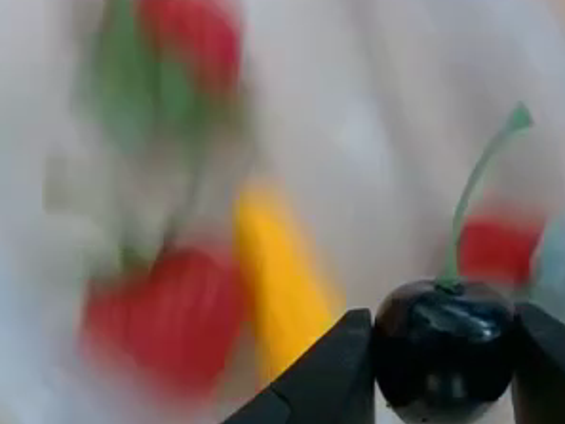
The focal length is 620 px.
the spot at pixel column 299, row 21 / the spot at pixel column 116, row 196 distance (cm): 7.3
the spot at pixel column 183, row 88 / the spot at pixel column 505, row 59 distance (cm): 10.1
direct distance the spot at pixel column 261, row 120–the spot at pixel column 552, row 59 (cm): 10.1
